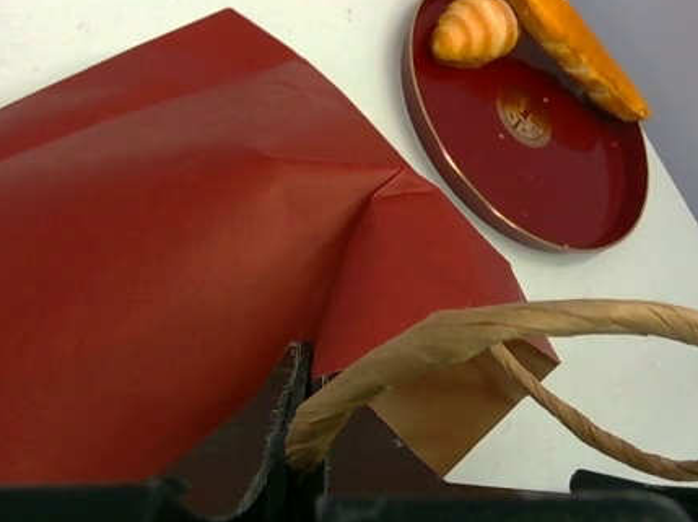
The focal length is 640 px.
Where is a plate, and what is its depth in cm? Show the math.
Pixel: (540, 163)
Endpoints: (414, 17), (620, 238)
Size in pixels = √((620 - 414)² + (238 - 17)²) = 302 px
Actual size ≈ 28.1 cm
Depth = focal length · actual size / size in pixels = 640 · 28.1 / 302 = 59.5 cm
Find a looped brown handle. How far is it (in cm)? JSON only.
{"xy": [451, 337], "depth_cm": 8.9}
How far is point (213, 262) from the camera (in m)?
0.161
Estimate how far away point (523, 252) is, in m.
0.556
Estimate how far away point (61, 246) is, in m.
0.179
